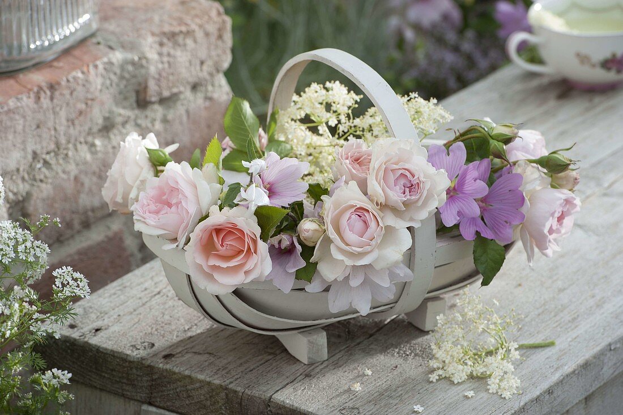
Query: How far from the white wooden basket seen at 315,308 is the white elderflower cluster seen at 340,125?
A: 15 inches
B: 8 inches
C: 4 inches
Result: B: 8 inches
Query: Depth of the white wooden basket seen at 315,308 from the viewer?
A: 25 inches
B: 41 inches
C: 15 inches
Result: B: 41 inches
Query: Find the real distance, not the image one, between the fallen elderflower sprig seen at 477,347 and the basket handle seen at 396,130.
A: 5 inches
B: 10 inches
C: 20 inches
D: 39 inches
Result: B: 10 inches
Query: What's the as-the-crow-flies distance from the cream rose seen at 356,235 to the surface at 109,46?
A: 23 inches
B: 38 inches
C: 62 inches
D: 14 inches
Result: A: 23 inches
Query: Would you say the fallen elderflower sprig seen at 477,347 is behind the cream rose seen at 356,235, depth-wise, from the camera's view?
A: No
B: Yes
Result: B: Yes
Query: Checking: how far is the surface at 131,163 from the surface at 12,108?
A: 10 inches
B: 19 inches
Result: A: 10 inches
